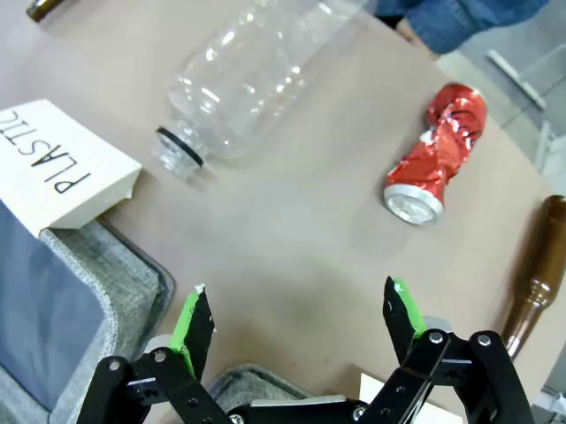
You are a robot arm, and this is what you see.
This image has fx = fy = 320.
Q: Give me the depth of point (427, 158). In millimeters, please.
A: Somewhere near 231 mm.
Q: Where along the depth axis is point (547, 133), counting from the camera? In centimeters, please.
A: Point (547, 133) sits about 154.0 cm away.
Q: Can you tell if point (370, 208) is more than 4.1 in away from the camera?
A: Yes.
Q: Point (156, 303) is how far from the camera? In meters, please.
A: The depth is 0.206 m.
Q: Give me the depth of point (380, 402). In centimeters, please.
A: That's 6.9 cm.
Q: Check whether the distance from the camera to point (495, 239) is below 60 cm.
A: Yes.
